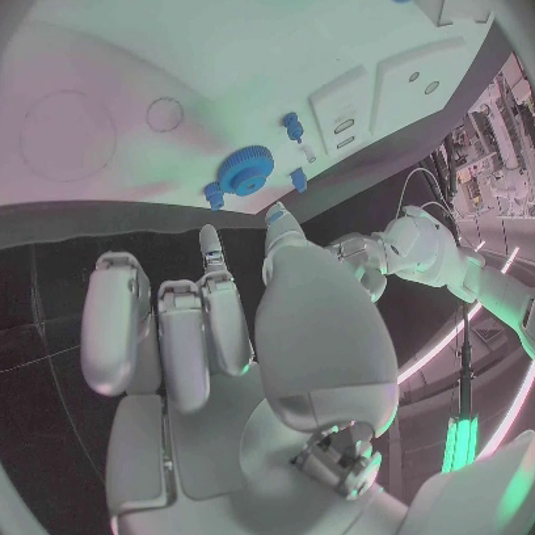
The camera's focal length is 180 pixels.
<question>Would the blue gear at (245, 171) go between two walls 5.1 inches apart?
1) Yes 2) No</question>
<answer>1</answer>
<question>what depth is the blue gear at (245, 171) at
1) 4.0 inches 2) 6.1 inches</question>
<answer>2</answer>
